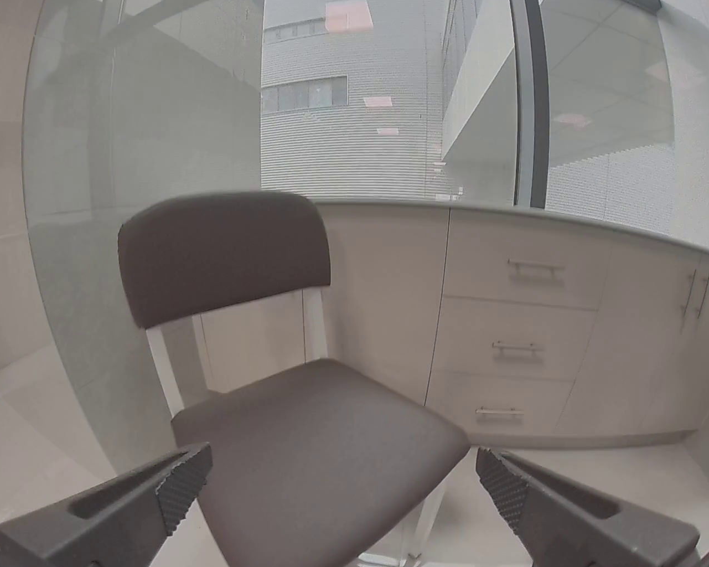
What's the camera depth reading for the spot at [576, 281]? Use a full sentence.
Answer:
The distance between the lens and the spot at [576, 281] is 64.7 cm.
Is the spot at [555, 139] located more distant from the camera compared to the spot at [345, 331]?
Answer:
yes
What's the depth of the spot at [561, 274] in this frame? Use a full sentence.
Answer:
The spot at [561, 274] lies at roughly 65.3 cm from the camera.
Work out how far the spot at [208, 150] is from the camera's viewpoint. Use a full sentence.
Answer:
By my estimate, the spot at [208, 150] is 90.7 cm from the camera.
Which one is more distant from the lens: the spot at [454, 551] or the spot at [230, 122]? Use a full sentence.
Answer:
Between the spot at [454, 551] and the spot at [230, 122], the greater distance from the camera belongs to the spot at [230, 122].
